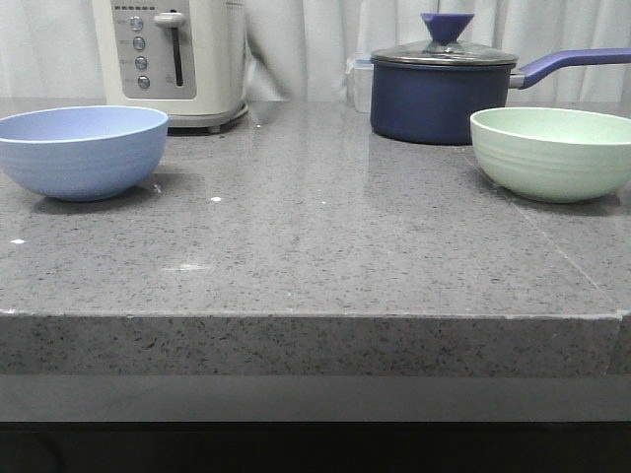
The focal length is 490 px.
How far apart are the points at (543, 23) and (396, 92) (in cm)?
42.6
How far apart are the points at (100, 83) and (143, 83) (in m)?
0.33
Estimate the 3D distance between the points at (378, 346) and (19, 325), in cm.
18.3
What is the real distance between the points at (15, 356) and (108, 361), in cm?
4.9
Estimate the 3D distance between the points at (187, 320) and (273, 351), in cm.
4.7
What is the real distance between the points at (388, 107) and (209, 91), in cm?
20.9
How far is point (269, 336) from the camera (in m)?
0.25
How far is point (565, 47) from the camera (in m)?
0.84
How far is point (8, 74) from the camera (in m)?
0.83
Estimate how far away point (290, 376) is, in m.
0.28
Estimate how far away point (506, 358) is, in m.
0.25
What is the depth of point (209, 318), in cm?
24.5
